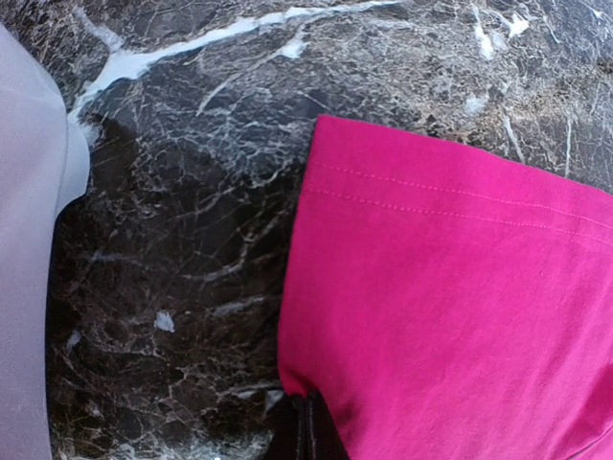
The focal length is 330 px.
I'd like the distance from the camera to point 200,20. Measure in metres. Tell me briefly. Maybe 0.093 meters.
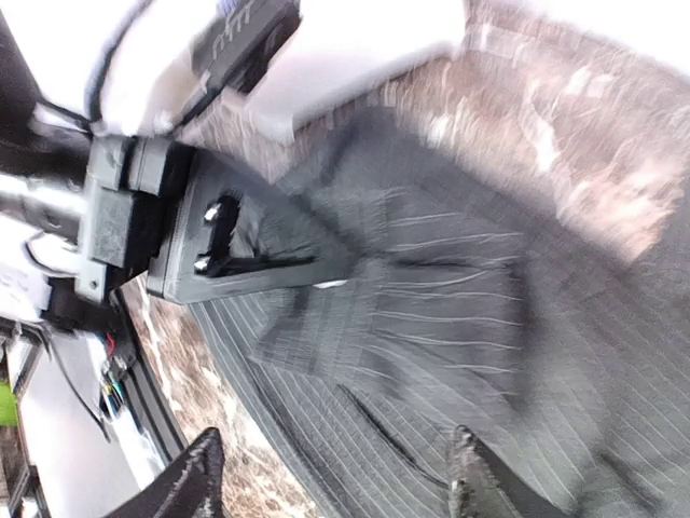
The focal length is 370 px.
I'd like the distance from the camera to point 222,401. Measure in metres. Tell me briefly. Maybe 0.379 meters.
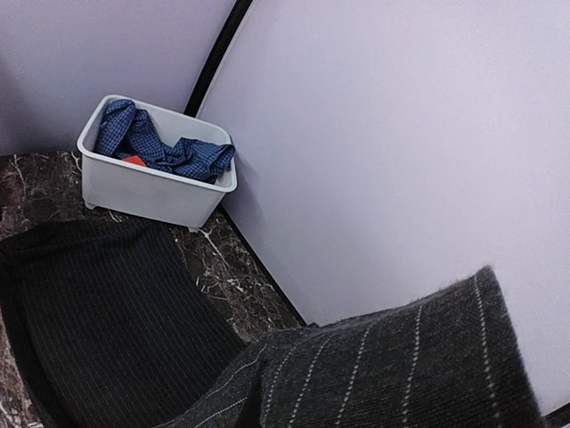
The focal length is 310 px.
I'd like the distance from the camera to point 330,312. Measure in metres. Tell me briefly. Maybe 0.665 meters.
